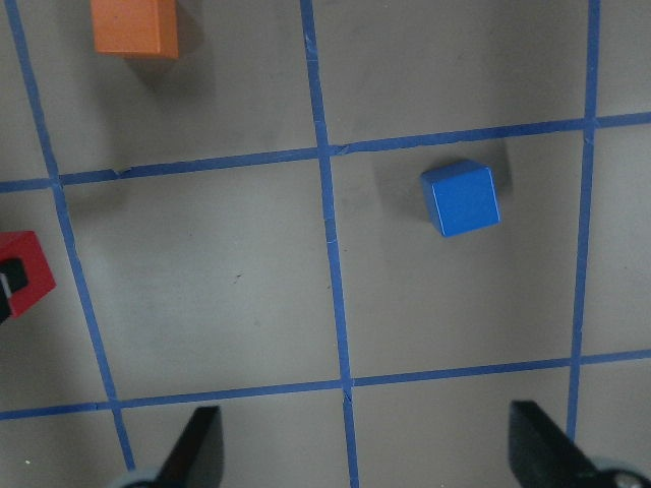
### To help a person at the camera spot the blue block at pixel (460, 188), should I tell them it's right or left of the red block at pixel (16, 244)?
right

### For an observer opposite the camera and looking at it, does the red block at pixel (16, 244) appear to the right of the blue block at pixel (460, 188)?
yes

